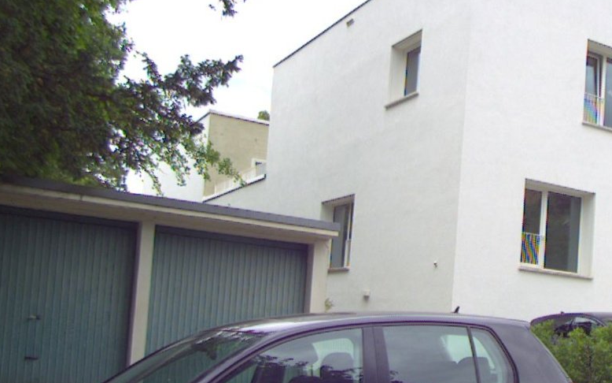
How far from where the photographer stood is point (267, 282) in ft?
37.9

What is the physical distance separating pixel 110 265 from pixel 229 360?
7.24m

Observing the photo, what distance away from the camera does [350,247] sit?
779 inches

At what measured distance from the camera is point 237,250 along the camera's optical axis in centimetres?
1138

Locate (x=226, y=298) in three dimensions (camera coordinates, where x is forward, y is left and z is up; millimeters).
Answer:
(11229, 1134, -1479)

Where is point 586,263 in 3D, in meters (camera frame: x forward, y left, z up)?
(17.18, -6.44, -1.57)

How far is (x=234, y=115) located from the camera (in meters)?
34.3

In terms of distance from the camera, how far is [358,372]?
4042 millimetres

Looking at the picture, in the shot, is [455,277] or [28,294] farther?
[455,277]

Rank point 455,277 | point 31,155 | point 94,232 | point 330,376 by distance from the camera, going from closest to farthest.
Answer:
1. point 330,376
2. point 31,155
3. point 94,232
4. point 455,277

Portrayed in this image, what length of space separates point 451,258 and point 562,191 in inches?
138

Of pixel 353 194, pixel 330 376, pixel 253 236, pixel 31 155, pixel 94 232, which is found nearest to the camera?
pixel 330 376

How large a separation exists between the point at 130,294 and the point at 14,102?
3493 mm

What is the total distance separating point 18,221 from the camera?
10.3m

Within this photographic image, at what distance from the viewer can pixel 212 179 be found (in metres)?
33.4

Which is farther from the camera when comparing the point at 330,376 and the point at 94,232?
the point at 94,232

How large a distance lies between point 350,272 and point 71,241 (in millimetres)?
10087

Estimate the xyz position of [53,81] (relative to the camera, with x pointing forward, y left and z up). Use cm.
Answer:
(838, 254, 104)

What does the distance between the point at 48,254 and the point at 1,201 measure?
83 cm

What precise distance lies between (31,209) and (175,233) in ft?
6.06

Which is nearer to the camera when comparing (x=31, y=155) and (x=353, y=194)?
(x=31, y=155)

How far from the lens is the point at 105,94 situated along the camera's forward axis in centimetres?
845

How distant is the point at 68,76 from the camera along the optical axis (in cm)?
793
